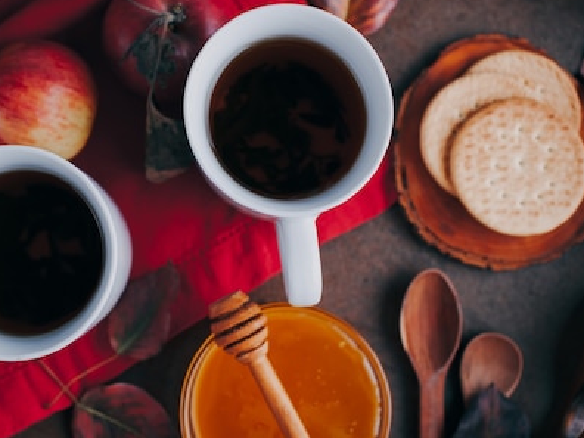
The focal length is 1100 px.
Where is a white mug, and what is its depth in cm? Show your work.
Location: (307, 204)
Edge pixels: (283, 3), (304, 304)
Span in pixels = sqrt((304 - 283)**2 + (304 - 3)**2) = 302 px
Real span ~ 11.7 cm
Depth = focal length * real span / span in pixels = 1100 * 11.7 / 302 = 42.6 cm
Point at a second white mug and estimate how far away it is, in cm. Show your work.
Location: (289, 124)
Edge pixels: (280, 6), (304, 304)
Span in pixels = sqrt((304 - 280)**2 + (304 - 6)**2) = 299 px
Real span ~ 12.2 cm
Depth = focal length * real span / span in pixels = 1100 * 12.2 / 299 = 44.9 cm
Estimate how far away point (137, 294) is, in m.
0.490
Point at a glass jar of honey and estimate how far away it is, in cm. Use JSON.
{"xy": [317, 398], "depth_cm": 49.0}
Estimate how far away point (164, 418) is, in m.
0.499
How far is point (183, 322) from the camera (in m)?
0.499
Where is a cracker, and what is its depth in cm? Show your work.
Location: (462, 108)
Edge pixels: (421, 151), (516, 75)
Span in pixels = sqrt((516 - 421)**2 + (151 - 75)**2) = 122 px
Real span ~ 5.7 cm
Depth = focal length * real span / span in pixels = 1100 * 5.7 / 122 = 51.4 cm
